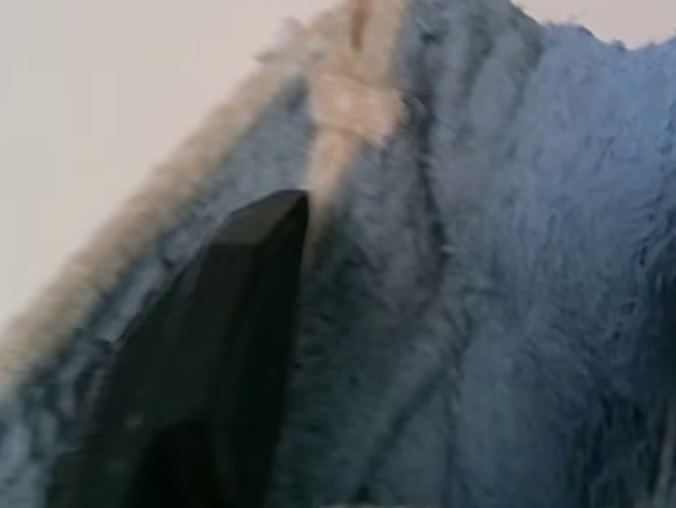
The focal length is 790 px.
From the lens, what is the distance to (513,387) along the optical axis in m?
0.111

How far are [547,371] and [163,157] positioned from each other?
0.100m

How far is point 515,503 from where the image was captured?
109 millimetres

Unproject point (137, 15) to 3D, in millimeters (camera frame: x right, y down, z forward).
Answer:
(-46, -55, 183)

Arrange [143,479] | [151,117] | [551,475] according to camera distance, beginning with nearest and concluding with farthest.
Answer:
[143,479]
[551,475]
[151,117]

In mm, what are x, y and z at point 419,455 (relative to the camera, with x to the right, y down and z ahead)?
(12, 29, 117)

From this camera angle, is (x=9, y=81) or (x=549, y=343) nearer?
(x=549, y=343)

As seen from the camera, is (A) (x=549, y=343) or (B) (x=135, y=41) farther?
(B) (x=135, y=41)

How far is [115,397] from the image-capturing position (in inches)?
3.20

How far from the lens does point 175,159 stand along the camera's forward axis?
0.570 feet

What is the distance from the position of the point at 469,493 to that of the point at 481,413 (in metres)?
0.011

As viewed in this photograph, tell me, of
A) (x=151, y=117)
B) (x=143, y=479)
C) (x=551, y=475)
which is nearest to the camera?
(x=143, y=479)

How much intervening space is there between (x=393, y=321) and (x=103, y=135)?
0.288 feet

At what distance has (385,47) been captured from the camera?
127 millimetres

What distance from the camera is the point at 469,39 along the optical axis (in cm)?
12.6

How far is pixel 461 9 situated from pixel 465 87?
0.014 m

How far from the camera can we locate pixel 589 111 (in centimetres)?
11.0

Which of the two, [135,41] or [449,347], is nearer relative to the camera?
[449,347]

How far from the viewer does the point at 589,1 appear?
18.1cm

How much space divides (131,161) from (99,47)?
0.029 metres

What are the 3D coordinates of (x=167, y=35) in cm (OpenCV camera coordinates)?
(-3.9, -5.0, 18.1)

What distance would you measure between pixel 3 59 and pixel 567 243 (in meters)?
0.136

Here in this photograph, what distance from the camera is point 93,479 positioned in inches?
2.84
